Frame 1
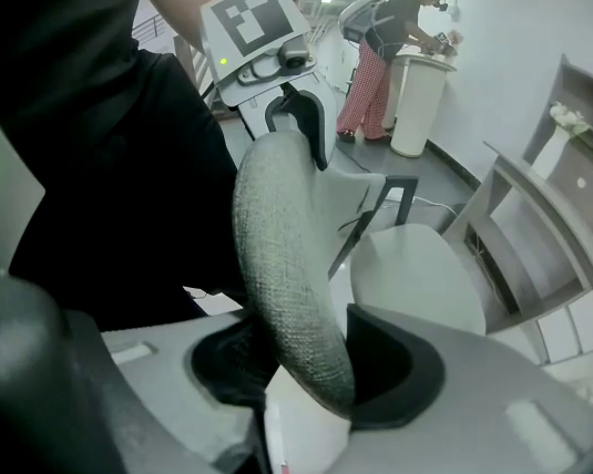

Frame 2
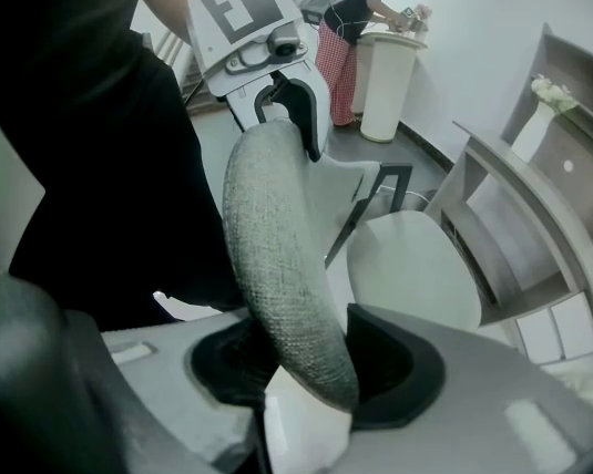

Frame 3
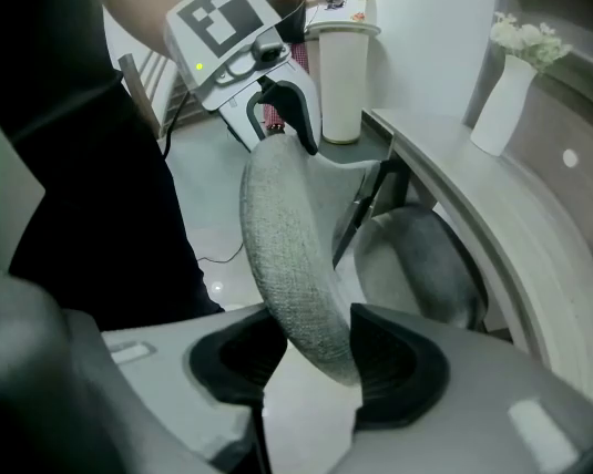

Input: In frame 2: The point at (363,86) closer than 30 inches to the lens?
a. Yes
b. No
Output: b.
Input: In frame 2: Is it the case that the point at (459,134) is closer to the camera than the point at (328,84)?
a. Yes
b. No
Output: a.
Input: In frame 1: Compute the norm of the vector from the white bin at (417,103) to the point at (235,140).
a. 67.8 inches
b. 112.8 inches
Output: a.
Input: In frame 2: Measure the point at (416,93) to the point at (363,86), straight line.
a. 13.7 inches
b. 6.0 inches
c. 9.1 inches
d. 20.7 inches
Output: d.
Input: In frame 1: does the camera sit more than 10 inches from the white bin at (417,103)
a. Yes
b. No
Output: a.
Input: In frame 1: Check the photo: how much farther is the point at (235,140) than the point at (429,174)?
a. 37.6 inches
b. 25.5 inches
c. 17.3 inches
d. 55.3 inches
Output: b.
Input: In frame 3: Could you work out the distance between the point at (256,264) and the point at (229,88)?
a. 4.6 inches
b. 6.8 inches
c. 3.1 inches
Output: b.
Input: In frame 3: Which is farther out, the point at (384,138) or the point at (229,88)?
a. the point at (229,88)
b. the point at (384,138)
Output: b.
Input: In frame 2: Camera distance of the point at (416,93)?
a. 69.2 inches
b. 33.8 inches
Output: b.
